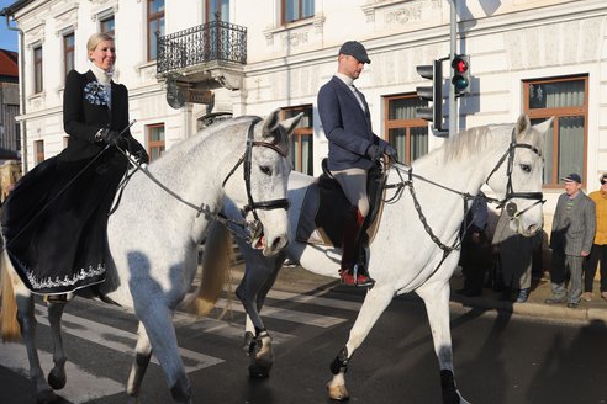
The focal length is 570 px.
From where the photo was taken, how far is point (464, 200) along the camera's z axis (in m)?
4.70

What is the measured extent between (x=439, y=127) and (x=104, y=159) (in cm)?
709

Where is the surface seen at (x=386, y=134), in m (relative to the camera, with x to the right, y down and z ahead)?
(2.08, -1.67, 14.24)

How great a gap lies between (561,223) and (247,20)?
1186 cm

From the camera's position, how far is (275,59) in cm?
1649

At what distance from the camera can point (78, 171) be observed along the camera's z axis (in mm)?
4368

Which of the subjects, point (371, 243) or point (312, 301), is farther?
point (312, 301)

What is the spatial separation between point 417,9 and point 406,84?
174 centimetres

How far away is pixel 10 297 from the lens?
5.00m

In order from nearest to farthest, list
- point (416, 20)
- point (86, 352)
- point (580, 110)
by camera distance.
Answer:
point (86, 352) < point (580, 110) < point (416, 20)

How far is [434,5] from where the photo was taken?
43.2 ft

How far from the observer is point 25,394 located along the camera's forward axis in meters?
4.98

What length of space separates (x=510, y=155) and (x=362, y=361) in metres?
2.67

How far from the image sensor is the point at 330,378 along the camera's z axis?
17.5 ft

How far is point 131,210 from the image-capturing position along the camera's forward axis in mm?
3917

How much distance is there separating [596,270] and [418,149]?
16.9 ft

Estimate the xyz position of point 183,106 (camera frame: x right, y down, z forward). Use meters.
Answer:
(-4.04, -3.20, 19.20)

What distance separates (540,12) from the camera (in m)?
11.3

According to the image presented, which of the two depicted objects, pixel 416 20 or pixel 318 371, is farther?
pixel 416 20

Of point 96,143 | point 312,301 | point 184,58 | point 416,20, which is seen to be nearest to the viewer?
point 96,143

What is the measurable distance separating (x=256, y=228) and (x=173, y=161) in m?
0.88

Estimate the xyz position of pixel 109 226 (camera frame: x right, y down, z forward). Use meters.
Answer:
(-1.36, 0.17, 3.98)

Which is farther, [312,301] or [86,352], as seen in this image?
[312,301]
